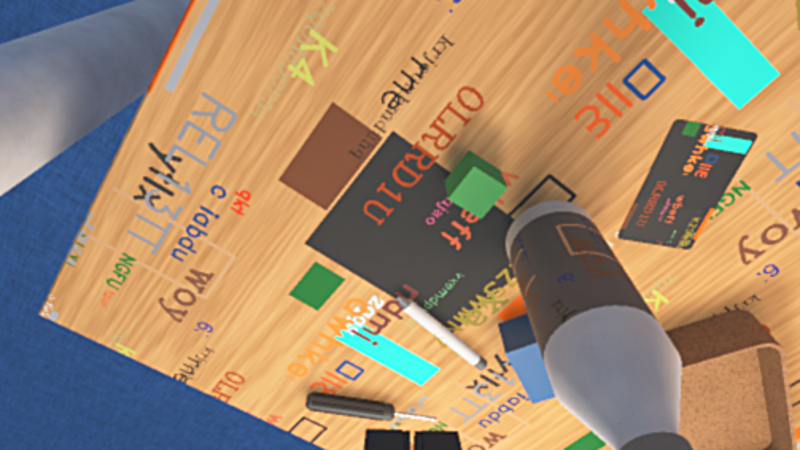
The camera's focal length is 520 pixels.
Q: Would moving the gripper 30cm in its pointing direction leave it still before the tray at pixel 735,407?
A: No.
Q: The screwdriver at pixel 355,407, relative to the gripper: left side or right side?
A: Left.
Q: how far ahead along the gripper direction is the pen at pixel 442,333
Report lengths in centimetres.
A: Roughly 22.6cm.
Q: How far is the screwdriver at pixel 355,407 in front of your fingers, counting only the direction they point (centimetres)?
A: Roughly 22.5cm.
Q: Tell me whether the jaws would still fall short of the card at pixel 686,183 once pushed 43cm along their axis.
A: No.
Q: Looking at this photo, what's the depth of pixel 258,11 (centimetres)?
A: Roughly 28.5cm.
